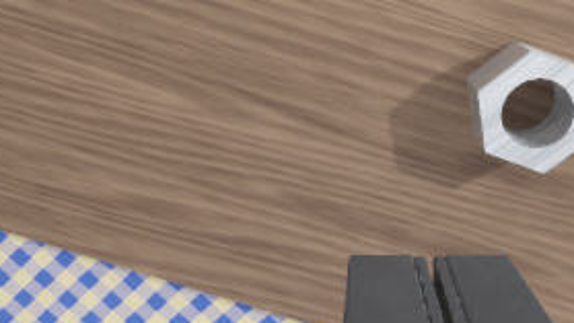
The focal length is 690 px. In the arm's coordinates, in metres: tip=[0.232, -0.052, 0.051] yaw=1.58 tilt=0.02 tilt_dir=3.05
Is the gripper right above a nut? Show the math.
Nut: pixel (554, 128)
Spot straight below the gripper: (373, 98)
Error right in the image ≈ 0.054 m
Error up in the image ≈ -0.007 m
Image right, in the arm's axes = (cos(yaw), sin(yaw)) = (cos(1.58), sin(1.58)) = (-0.009, 1.000)
Image up, in the arm's axes = (-sin(yaw), cos(yaw)) = (-1.000, -0.009)
Move = error right * image right + error up * image up = 0.054 * (-0.009, 1.000) + (-0.007) * (-1.000, -0.009) = (0.007, 0.054) m
Goal = tip + move = (0.232, -0.052) + (0.007, 0.054) = (0.239, 0.002) m
Distance to move = sqrt(0.007^2 + 0.054^2) = 0.054 m
Lined up (within 0.02 m)? 0.054 >= 0.02, so no
